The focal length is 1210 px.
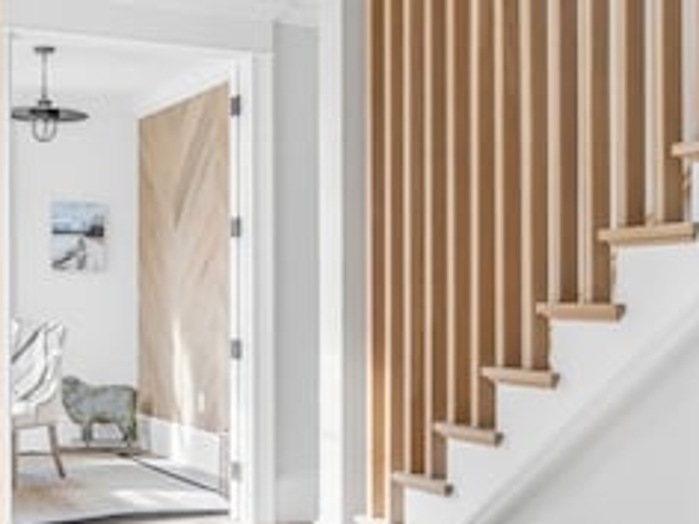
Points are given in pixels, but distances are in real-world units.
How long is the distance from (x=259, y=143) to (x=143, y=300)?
3283 millimetres

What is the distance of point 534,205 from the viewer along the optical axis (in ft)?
11.1

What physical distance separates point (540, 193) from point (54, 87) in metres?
5.62

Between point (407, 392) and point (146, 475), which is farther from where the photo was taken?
point (146, 475)

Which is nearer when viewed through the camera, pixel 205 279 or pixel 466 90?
pixel 466 90

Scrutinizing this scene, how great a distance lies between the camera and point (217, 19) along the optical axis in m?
5.67

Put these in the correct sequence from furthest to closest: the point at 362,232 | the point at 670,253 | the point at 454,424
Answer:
the point at 362,232
the point at 454,424
the point at 670,253

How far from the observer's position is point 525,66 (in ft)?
11.2

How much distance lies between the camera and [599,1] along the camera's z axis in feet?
10.6

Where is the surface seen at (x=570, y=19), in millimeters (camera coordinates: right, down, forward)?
(588, -650, 3346)

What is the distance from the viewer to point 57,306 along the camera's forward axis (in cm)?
862

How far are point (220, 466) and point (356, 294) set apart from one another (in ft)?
11.2

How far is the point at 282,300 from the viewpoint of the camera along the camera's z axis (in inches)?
227

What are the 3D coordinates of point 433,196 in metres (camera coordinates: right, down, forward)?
(0.26, -0.20, 3.83)

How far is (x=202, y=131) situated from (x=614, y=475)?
16.9 ft

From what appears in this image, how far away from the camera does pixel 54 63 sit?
748cm

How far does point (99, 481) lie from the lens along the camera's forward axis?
7023mm

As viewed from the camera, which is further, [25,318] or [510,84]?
[25,318]

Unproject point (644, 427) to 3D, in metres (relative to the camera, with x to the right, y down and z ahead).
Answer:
(0.73, 0.41, 3.04)

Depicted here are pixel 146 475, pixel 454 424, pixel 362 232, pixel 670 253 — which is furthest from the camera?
pixel 146 475

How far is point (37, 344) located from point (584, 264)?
482 centimetres

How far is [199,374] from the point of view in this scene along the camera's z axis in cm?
774

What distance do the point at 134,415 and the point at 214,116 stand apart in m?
2.28
